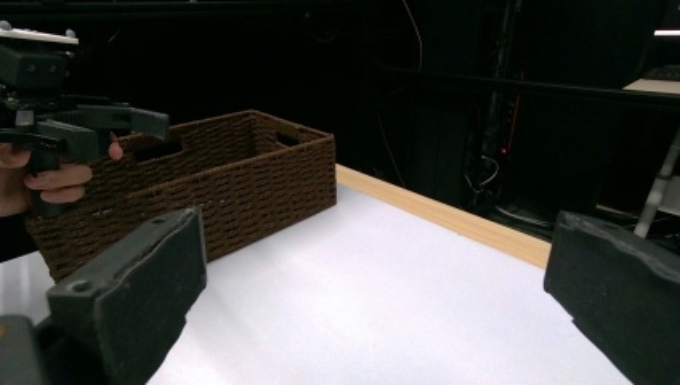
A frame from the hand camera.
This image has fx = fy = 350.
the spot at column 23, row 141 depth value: 0.25 m
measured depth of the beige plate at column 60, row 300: not visible
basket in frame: yes
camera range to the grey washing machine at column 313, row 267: grey washing machine not visible
